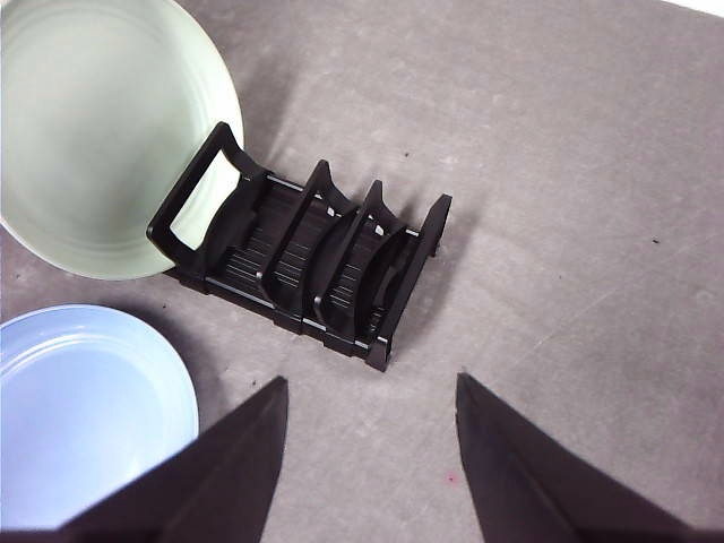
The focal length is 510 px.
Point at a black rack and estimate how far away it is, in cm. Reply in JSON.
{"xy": [318, 263], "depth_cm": 37.6}
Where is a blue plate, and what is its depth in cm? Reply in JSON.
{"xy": [98, 401], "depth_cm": 37.4}
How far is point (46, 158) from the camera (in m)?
0.321
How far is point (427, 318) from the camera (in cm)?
40.0
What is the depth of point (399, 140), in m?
0.466
